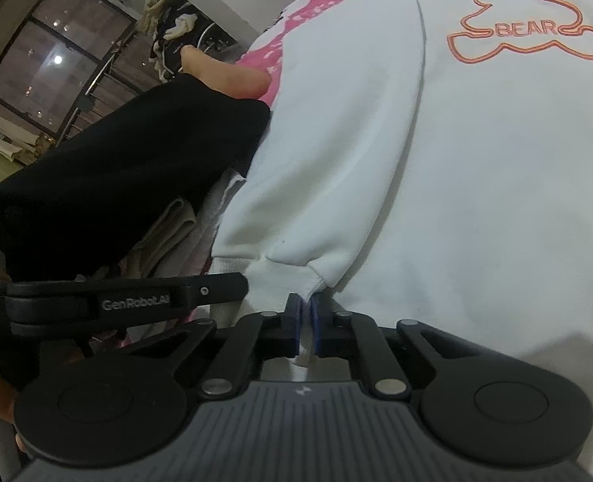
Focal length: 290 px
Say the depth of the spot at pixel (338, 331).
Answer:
Depth: 10 cm.
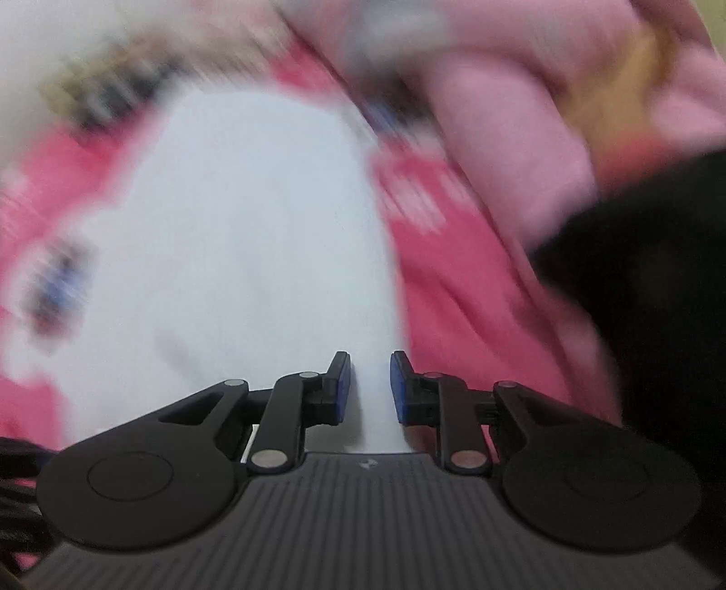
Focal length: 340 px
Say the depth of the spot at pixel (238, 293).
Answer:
Depth: 22 cm.
